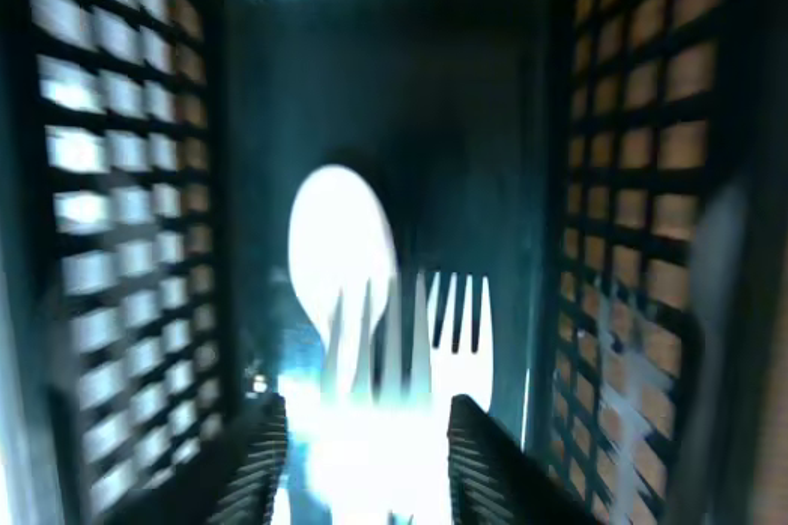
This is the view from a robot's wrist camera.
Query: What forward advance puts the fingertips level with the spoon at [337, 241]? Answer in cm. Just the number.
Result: 7.2
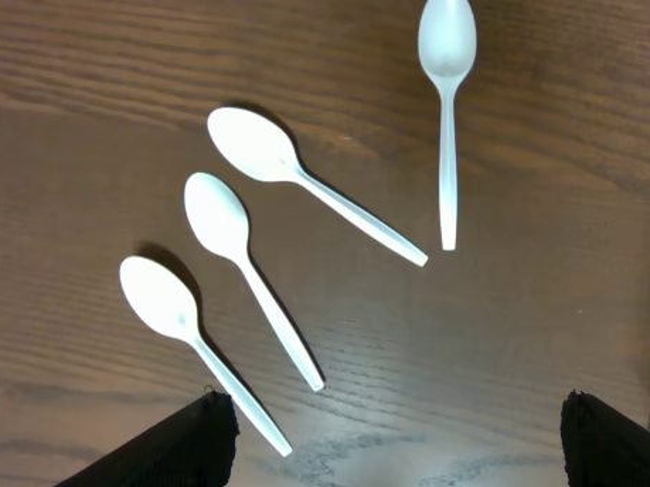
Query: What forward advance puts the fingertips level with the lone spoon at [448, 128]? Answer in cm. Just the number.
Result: 23.9
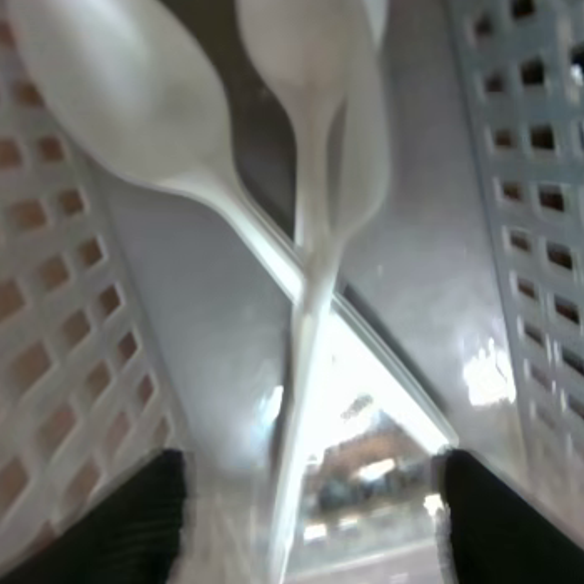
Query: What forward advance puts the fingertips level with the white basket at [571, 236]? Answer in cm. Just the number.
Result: 3.9
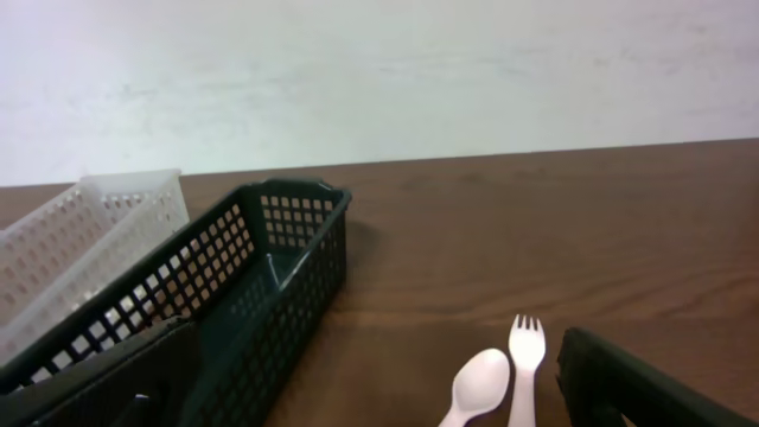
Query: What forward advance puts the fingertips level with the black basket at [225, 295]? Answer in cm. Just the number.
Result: 23.1
